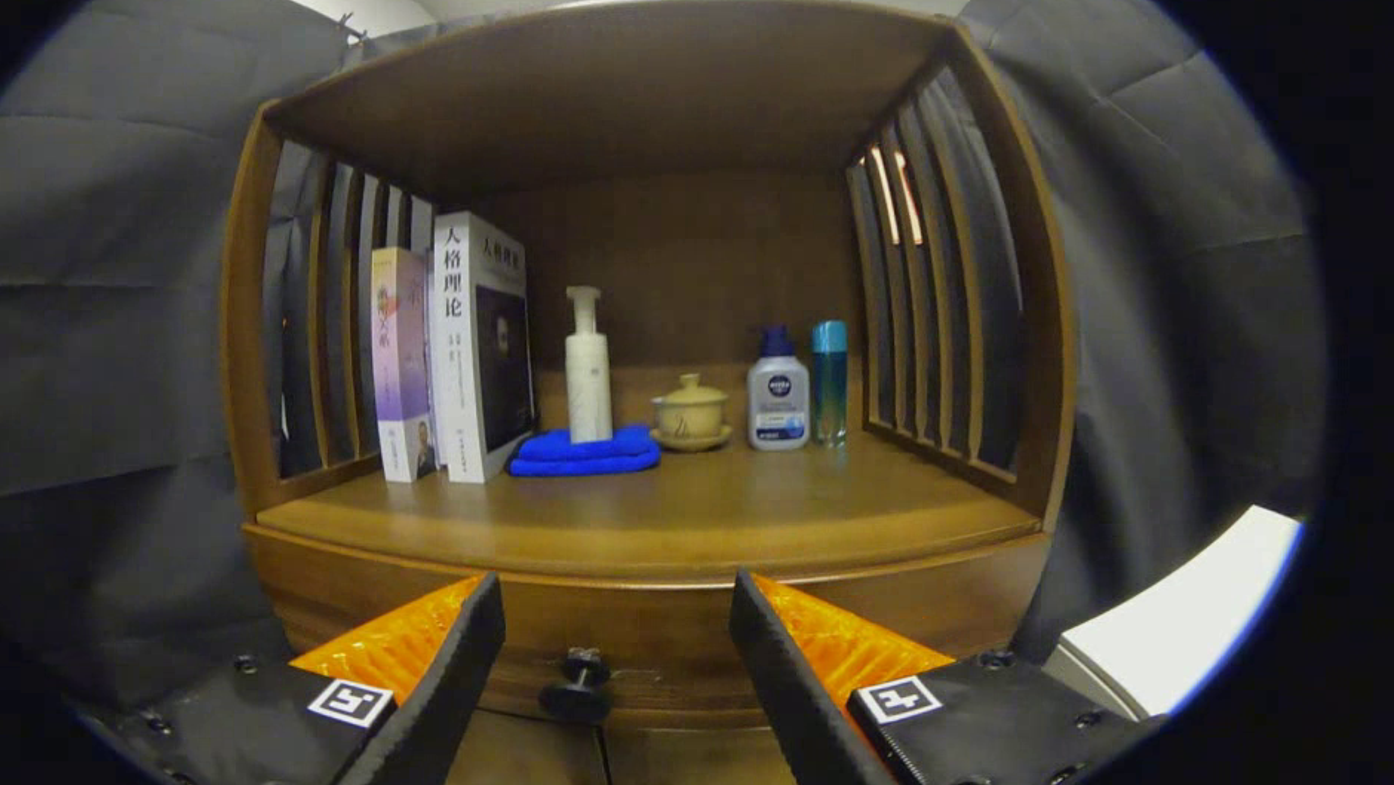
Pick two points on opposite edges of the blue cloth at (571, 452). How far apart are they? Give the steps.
Physical size ≈ 12.7 cm
Edge pixels: (514, 456), (658, 447)
Size in the image = √((658 − 514)² + (456 − 447)²) = 144 px
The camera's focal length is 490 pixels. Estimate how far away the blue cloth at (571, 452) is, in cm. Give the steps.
Distance from the camera = focal length × physical size ÷ size in the image = 490 × 12.7 ÷ 144 = 43.2 cm
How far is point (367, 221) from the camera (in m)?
0.436
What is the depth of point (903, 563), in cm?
20.7
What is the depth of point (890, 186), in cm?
37.8
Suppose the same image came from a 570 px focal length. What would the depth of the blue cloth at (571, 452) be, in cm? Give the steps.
Distance from the camera = focal length × physical size ÷ size in the image = 570 × 12.7 ÷ 144 = 50.3 cm
